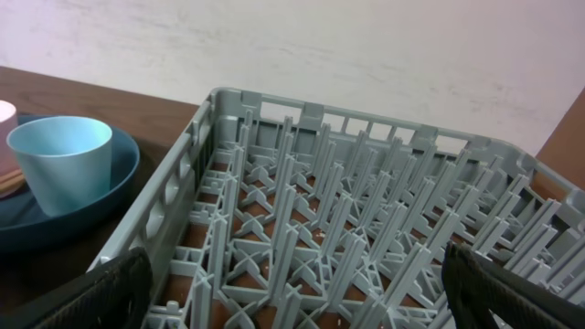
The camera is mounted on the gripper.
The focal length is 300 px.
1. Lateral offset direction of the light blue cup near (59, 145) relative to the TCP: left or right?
Left.
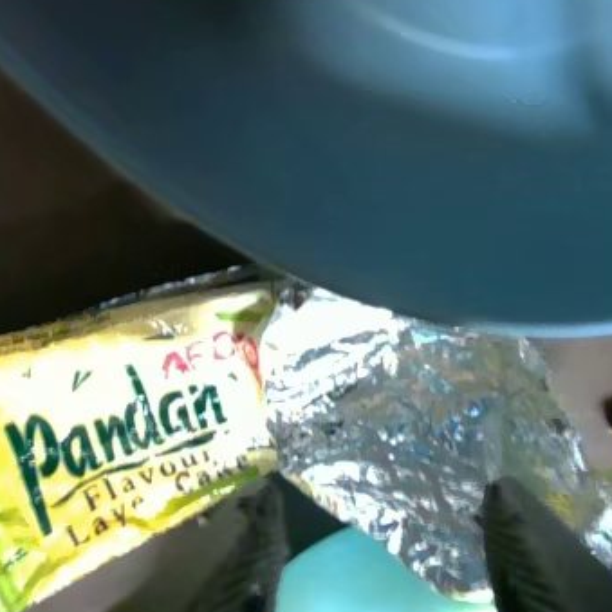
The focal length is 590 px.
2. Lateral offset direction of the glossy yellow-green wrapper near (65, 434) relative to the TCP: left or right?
Left.
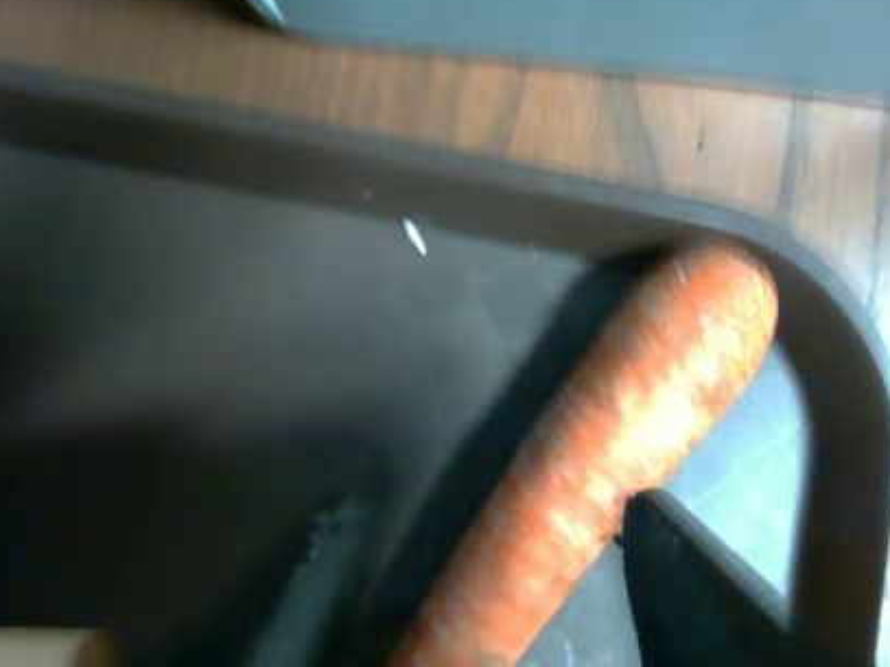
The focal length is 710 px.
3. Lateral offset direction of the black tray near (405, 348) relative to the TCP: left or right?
Left.
